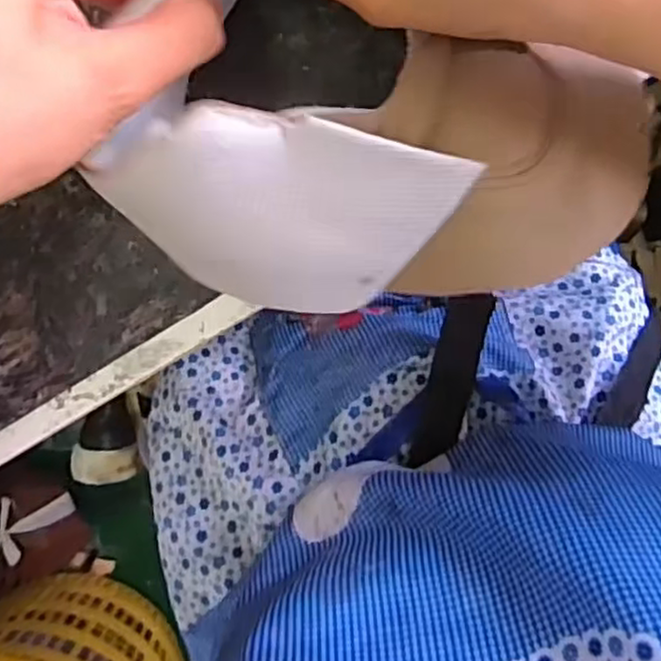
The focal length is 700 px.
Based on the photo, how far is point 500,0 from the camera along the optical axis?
0.185 m

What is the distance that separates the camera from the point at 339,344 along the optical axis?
40.4 cm

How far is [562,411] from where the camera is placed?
38.6cm

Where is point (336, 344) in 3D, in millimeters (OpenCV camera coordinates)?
(5, 5, 404)

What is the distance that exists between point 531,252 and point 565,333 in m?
0.188

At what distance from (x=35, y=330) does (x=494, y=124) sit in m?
0.217

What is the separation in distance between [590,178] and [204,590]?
1.027 feet

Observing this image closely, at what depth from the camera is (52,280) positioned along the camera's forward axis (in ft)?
1.036

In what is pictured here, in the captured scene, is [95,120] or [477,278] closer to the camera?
[95,120]

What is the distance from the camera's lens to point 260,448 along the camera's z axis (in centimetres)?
41.5

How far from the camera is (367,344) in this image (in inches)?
15.49

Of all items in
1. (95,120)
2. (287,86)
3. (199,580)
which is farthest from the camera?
(199,580)

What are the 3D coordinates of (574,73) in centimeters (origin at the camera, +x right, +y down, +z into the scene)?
(8.8, -9.2, 23.5)

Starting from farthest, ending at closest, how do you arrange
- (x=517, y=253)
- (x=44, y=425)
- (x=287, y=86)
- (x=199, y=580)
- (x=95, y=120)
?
(x=199, y=580)
(x=44, y=425)
(x=287, y=86)
(x=517, y=253)
(x=95, y=120)

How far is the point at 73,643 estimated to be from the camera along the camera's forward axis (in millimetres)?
1102

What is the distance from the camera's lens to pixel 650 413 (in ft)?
1.326

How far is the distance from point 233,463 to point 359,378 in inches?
3.31

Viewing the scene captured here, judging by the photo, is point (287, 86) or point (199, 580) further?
point (199, 580)

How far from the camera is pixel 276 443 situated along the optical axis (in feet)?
1.358

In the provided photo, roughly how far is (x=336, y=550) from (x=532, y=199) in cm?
17.7

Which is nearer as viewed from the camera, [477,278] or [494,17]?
[494,17]

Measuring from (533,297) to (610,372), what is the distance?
0.061m

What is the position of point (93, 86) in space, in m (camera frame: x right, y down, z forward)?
(-0.064, -0.067, 0.186)
